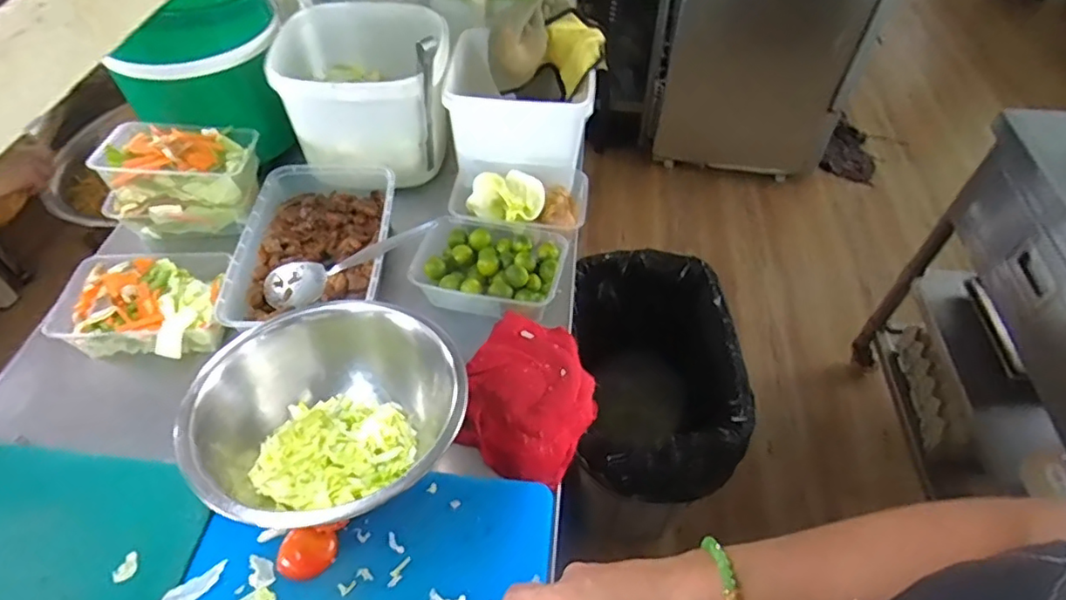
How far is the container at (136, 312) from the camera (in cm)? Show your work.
Edges: (41, 330), (224, 330)
Actual size parallel to the image plane ≈ 20.6 cm
Apparent size = 224 − 41 = 183 px
Focal length ≈ 600 px
Distance = focal length × actual size ÷ apparent size = 600 × 20.6 ÷ 183 = 67.5 cm
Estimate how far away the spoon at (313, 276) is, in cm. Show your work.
Edges: (266, 277), (434, 226)
Actual size parallel to the image plane ≈ 20.1 cm
Apparent size = √((434 − 266)² + (277 − 226)²) = 176 px
Distance = focal length × actual size ÷ apparent size = 600 × 20.1 ÷ 176 = 68.5 cm
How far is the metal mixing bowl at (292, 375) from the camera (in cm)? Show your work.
Edges: (177, 416), (464, 416)
Actual size parallel to the image plane ≈ 25.5 cm
Apparent size = 464 − 177 = 287 px
Distance = focal length × actual size ÷ apparent size = 600 × 25.5 ÷ 287 = 53.3 cm
